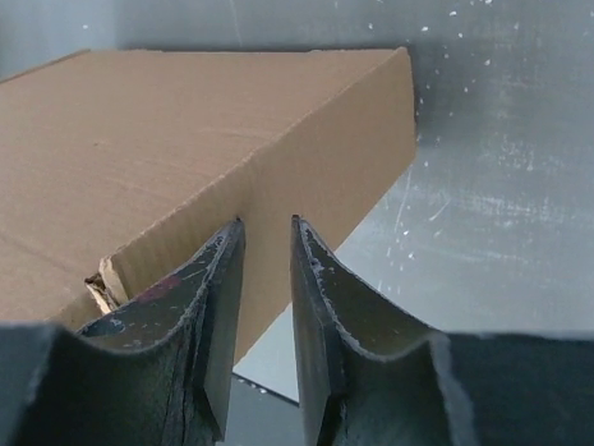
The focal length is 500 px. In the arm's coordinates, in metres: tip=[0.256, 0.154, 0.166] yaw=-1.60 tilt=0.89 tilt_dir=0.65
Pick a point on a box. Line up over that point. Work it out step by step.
Box: pixel (92, 168)
Where the gripper would land: (441, 148)
Error right in the picture ~ -0.068 m
Error up in the picture ~ 0.010 m (measured in the arm's xy plane; from this camera angle, the point appears below the landing spot)
Picture right, in the arm's axes = (cos(yaw), sin(yaw)) = (cos(-1.60), sin(-1.60)) = (-0.029, -1.000)
Picture up, in the arm's axes = (-sin(yaw), cos(yaw)) = (1.000, -0.029)
Move = error right * picture right + error up * picture up = -0.068 * (-0.029, -1.000) + 0.010 * (1.000, -0.029) = (0.012, 0.068) m
New position = tip + move = (0.256, 0.154) + (0.012, 0.068) = (0.268, 0.222) m
Length of the move = sqrt(0.012**2 + 0.068**2) = 0.069 m
Lined up before the move (within 0.02 m)? 0.069 >= 0.02, so no
